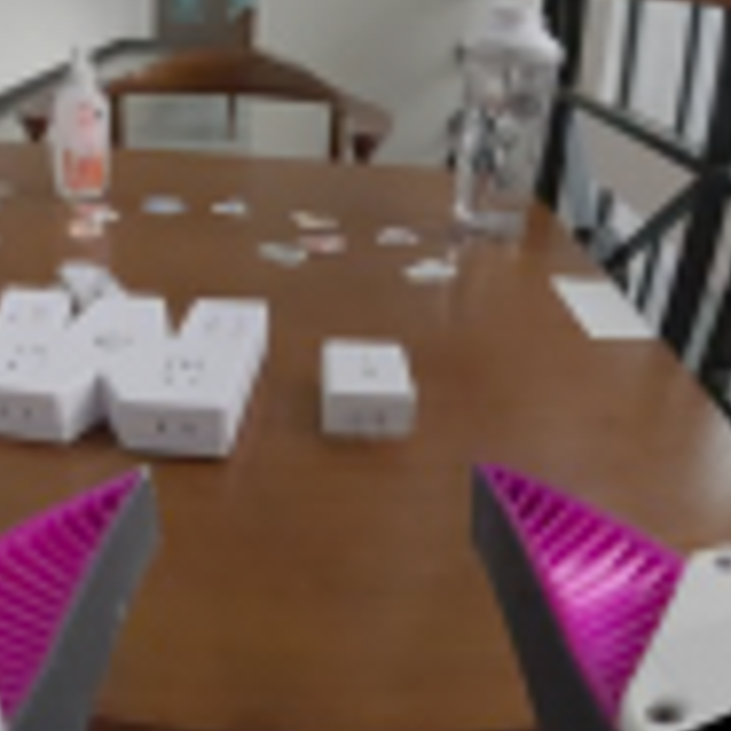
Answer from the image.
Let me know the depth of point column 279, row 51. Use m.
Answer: I'd estimate 1.640m.
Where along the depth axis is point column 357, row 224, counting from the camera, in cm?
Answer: Close to 62.3cm.
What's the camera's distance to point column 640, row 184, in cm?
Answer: Maybe 505.3cm.
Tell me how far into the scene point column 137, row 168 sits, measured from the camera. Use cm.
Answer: 70.1cm, roughly.
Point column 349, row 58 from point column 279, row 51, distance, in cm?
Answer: Looks like 21.9cm.
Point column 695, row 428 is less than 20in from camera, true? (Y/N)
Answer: Y
